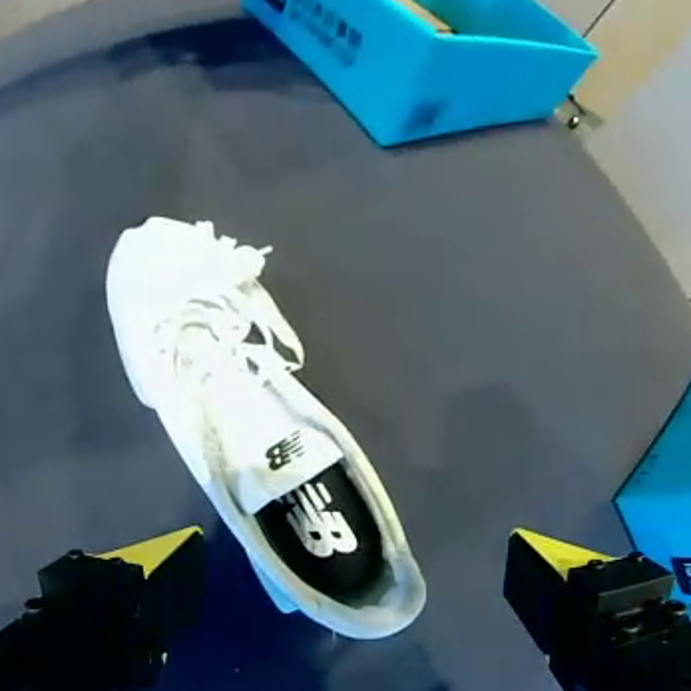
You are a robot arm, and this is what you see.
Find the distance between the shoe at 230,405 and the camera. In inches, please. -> ~7.5 inches.
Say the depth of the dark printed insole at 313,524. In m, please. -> ~0.236 meters.
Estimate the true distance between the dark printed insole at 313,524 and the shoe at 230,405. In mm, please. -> ~92 millimeters.
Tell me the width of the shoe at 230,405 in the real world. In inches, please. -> ~2.8 inches.
